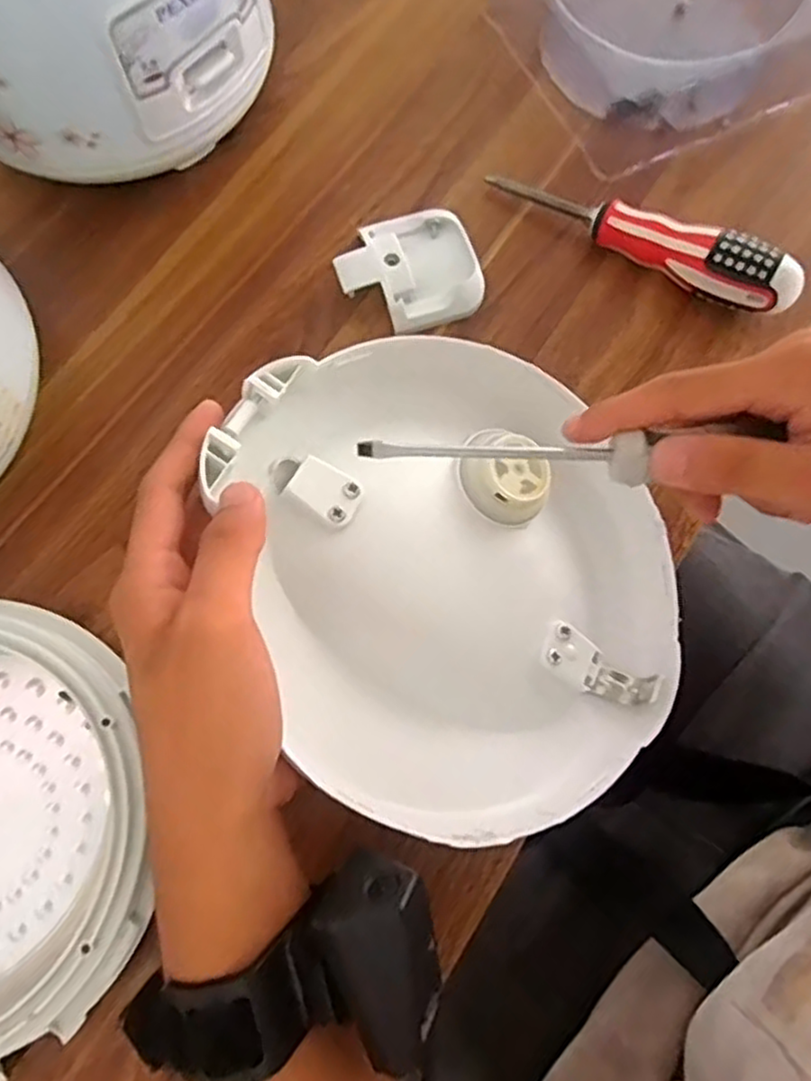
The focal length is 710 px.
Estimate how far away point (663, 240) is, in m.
0.381
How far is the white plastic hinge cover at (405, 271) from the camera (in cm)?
40.4
